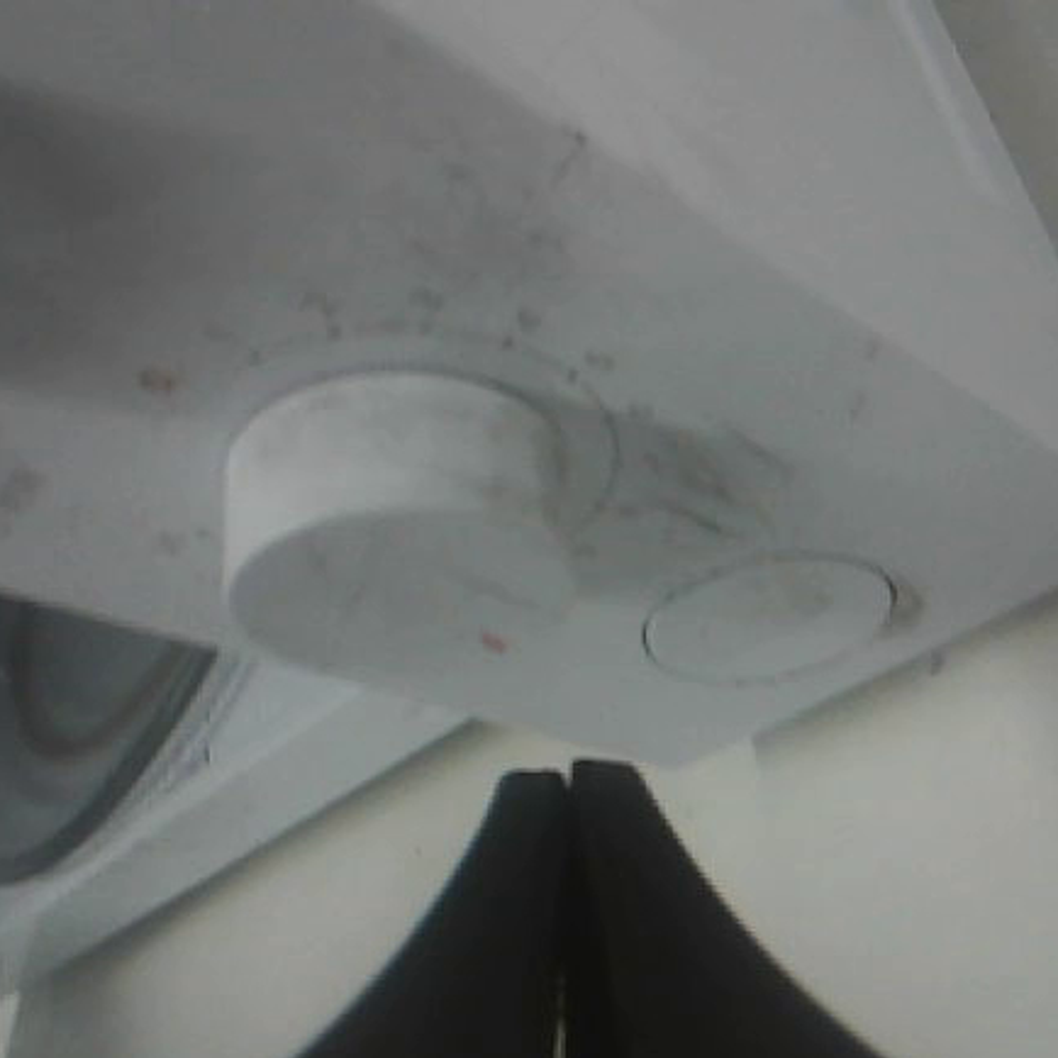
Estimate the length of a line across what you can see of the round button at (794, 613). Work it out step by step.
Physical span ≈ 3.5 cm
Endpoints: (647, 647), (892, 592)
Span in the image = √((892 − 647)² + (647 − 592)²) = 251 px
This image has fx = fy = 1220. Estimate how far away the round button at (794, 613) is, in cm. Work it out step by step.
Distance from the camera = focal length × physical span / span in the image = 1220 × 3.5 / 251 = 17.0 cm
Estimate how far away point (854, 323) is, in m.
0.125
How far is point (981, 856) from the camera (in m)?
0.189
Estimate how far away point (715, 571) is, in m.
0.160
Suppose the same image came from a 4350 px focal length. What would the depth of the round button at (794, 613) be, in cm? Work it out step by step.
Distance from the camera = focal length × physical span / span in the image = 4350 × 3.5 / 251 = 60.7 cm
